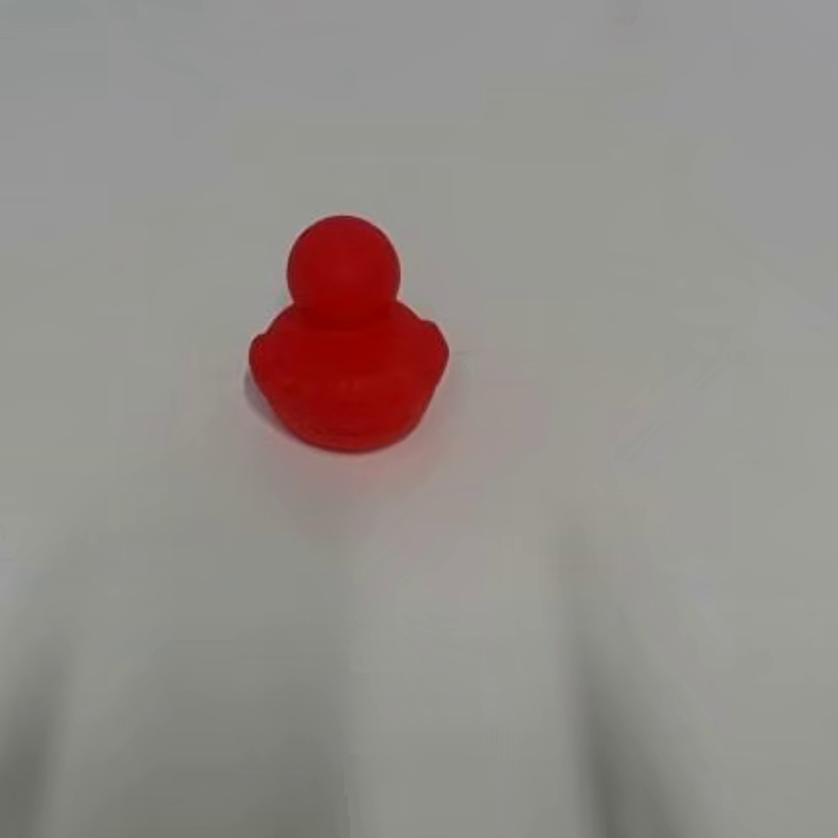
Hey, how wide's the red toy duck in centimeters? Digits only.
3.8
Give me the depth of the red toy duck. Answer in centimeters. Digits only.
27.9
